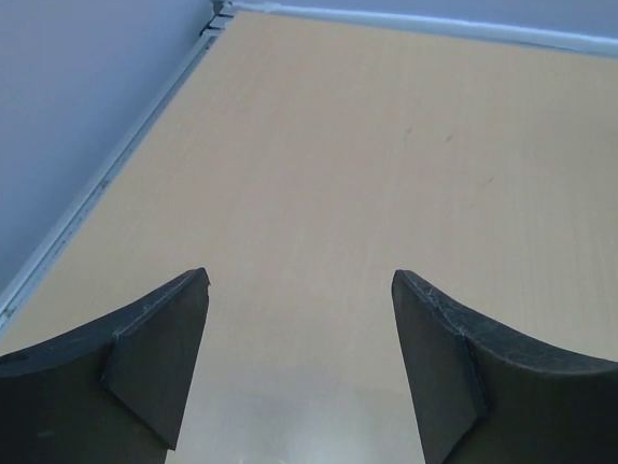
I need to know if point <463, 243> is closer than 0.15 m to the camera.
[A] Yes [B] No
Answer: B
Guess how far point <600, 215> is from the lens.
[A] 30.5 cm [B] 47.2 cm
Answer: A
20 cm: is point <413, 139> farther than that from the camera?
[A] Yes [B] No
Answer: A
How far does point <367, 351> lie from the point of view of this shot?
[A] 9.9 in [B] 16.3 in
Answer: A
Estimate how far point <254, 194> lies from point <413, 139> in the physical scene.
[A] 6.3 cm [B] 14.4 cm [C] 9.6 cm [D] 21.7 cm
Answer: B
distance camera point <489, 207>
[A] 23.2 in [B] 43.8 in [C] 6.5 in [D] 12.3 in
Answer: D
